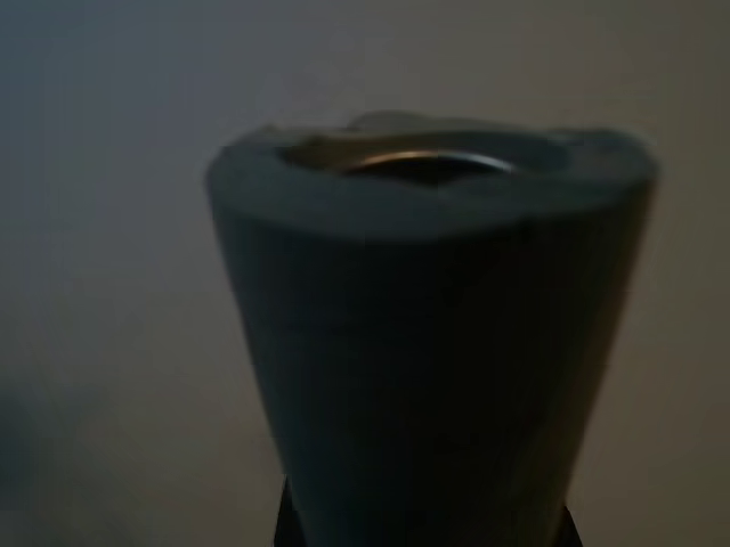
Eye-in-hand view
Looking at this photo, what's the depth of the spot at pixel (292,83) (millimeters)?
244

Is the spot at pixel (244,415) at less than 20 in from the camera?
yes

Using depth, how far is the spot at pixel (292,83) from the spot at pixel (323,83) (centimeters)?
1.7

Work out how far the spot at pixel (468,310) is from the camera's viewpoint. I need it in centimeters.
11.1

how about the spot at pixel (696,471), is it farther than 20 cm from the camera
yes

